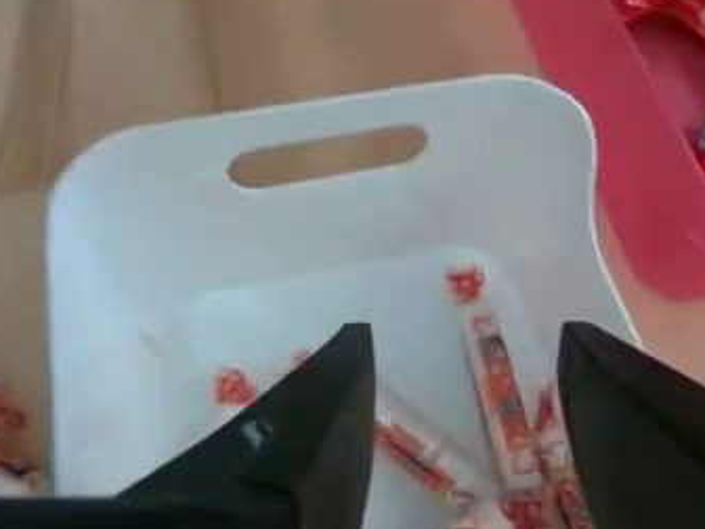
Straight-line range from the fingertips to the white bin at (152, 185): 11.2 cm.
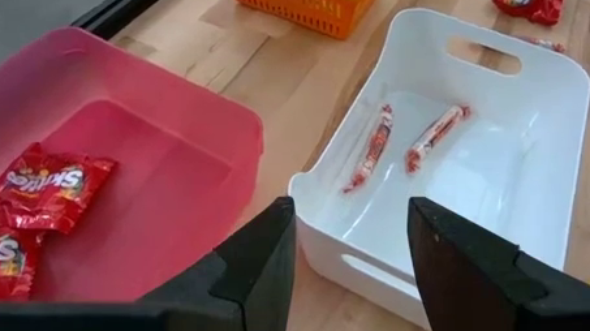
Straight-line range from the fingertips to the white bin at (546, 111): 25.7 cm.
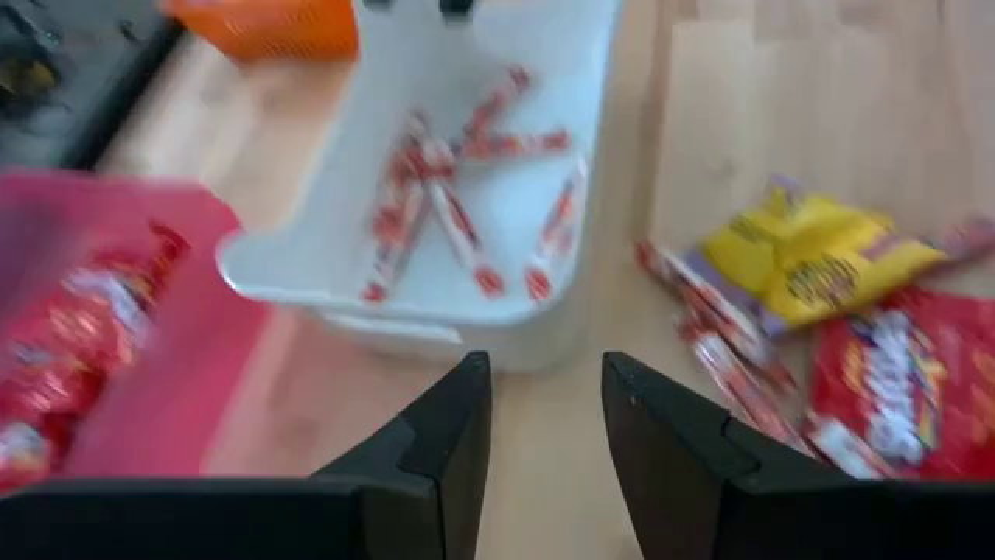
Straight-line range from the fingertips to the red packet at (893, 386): 15.2 cm.
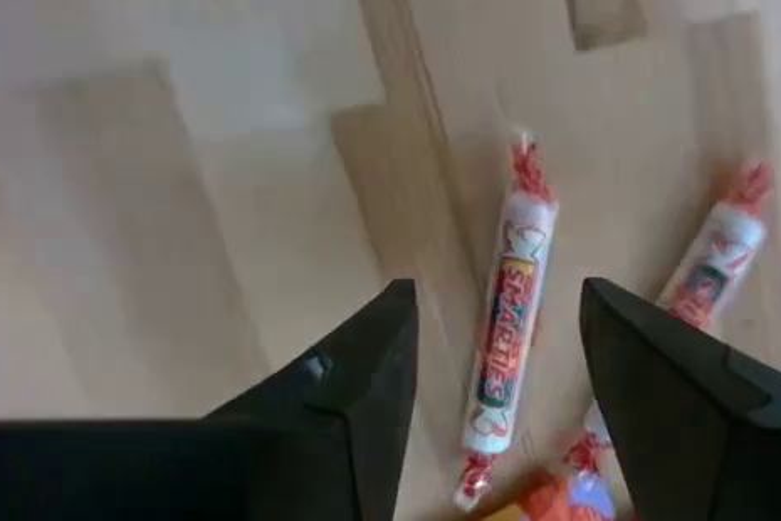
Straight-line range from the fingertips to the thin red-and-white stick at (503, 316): 1.6 cm.
